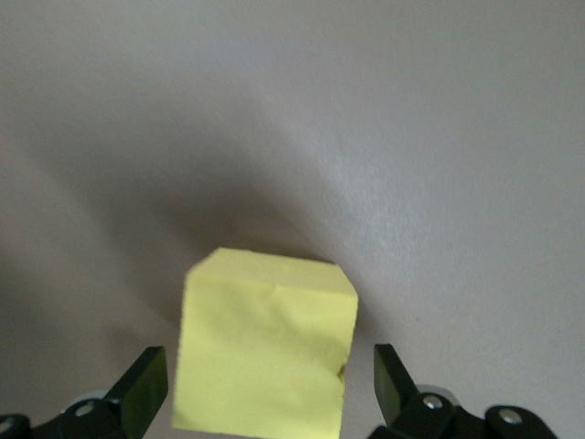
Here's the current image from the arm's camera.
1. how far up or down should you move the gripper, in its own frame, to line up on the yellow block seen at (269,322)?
Up 0.030 meters.
